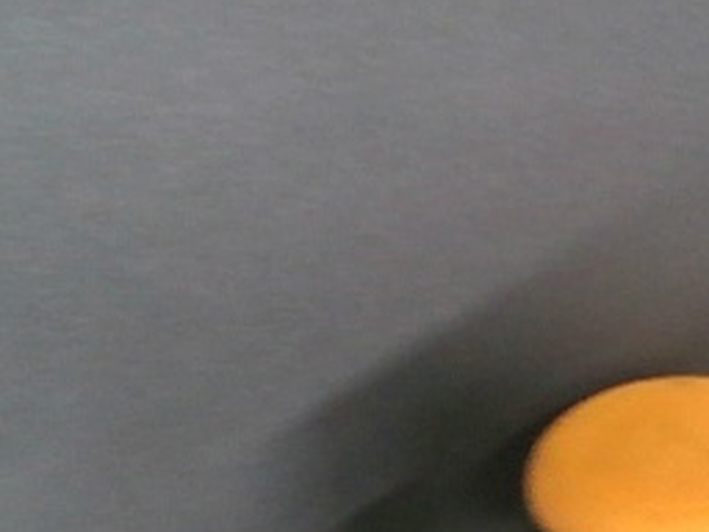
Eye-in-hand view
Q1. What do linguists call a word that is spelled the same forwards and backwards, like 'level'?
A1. It's called a palindrome.

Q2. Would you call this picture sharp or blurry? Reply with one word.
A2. Blurry

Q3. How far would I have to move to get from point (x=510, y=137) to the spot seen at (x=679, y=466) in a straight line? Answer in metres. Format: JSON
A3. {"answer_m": 0.049}

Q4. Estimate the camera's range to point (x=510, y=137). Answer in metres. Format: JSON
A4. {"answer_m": 0.142}

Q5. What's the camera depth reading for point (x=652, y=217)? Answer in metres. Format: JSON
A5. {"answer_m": 0.143}

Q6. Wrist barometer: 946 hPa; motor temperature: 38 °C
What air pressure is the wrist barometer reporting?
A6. 946 hPa

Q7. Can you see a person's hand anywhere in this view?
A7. No, there isn't a hand in view.

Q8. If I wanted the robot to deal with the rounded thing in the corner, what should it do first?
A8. It should move the camera so the whole object is in view, then approach it slowly and gently.

